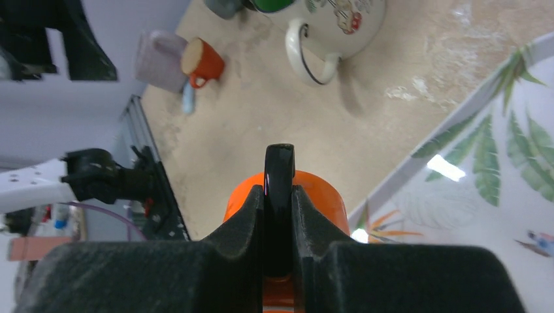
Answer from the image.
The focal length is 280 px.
Input: Imagine a barrier running down the right edge of the frame. Which would be nearer to it sideways, the orange mug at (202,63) or the handle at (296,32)?
A: the orange mug
B: the handle
Output: B
Input: Suppose a depth-based mist overlay is applied to the picture. Which of the orange mug or the handle would be hidden less by the mist?
A: the orange mug
B: the handle
Output: B
Input: From this camera angle, which side of the orange mug should you search to find the handle: left or right?
A: right
B: left
Output: A
Input: To hold on to the part of the leaf-print tray at (466,195) with a single half-width crop, which side should I cut away, right or left?
A: right
B: left
Output: B
